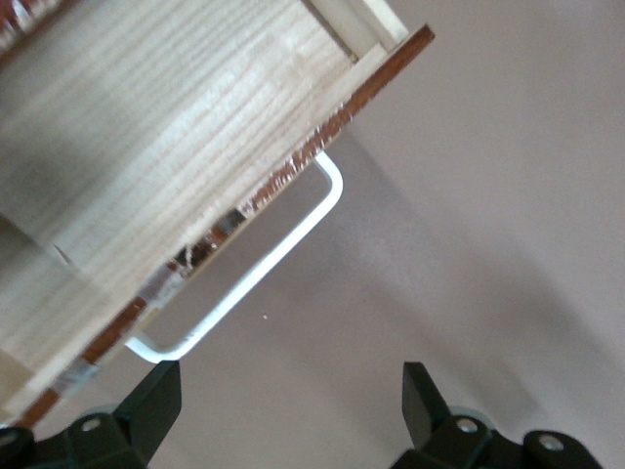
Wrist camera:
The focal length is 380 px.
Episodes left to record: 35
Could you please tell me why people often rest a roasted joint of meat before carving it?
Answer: Resting helps the meat keep more of its juices when it is carved.
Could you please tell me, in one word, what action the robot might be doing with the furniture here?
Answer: Opening
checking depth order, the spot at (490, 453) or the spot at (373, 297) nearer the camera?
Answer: the spot at (490, 453)
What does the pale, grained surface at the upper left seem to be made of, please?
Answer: It seems to be made of wood.
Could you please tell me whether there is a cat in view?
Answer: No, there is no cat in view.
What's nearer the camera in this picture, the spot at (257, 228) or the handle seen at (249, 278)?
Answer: the handle seen at (249, 278)
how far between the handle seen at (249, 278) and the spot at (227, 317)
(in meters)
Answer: around 0.174 m
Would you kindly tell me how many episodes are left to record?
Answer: There are 35 episodes left to record.
